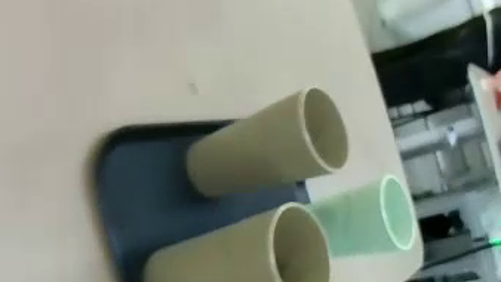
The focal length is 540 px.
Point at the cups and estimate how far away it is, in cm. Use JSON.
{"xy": [254, 146], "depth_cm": 50.8}
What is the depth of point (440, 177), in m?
3.811
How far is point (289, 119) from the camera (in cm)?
47.8
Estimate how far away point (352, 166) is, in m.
0.892
